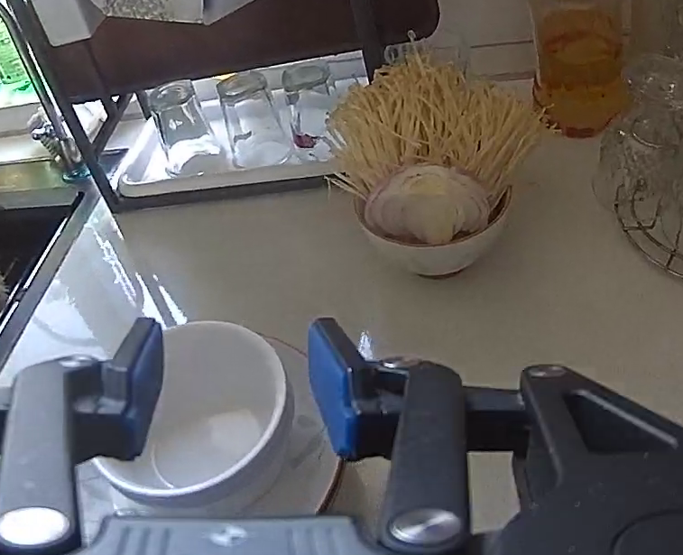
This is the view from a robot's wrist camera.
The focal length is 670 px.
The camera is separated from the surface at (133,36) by 58.7 cm.
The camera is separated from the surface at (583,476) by 6.9 cm.
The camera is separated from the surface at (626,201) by 52.4 cm.
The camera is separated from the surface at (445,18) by 64.4 cm.
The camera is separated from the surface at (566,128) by 60.4 cm.
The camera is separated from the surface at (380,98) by 48.7 cm.
